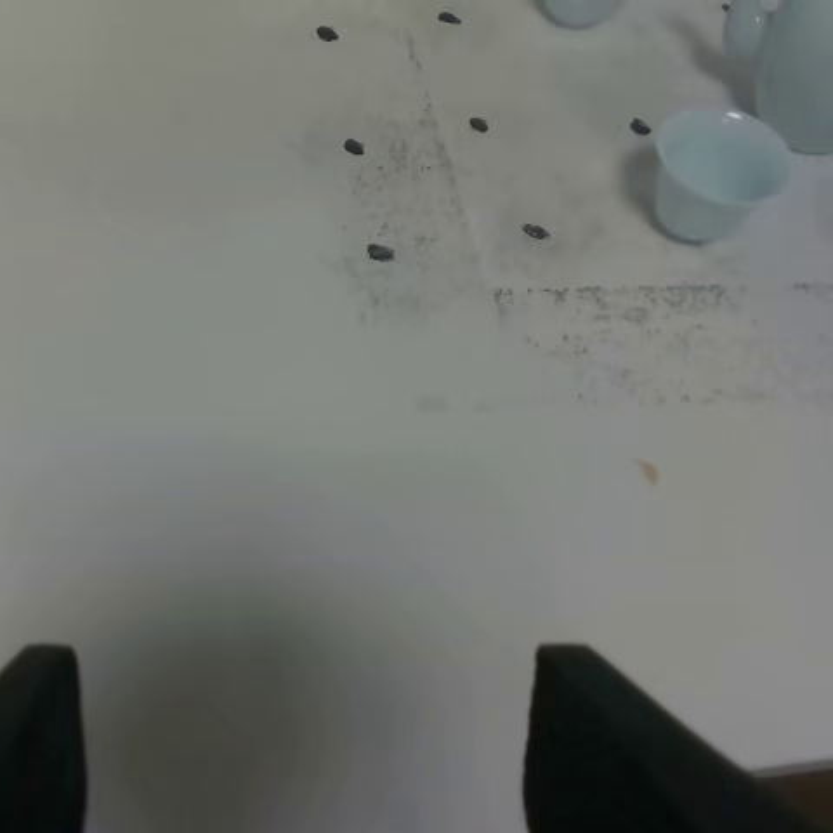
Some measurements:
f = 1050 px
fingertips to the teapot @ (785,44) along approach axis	15.2 inches
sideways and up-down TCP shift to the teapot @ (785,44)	Right by 8.5 inches and up by 1.8 inches
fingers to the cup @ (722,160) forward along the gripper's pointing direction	13.6 inches
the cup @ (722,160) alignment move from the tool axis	Right by 7.0 inches and up by 0.1 inches
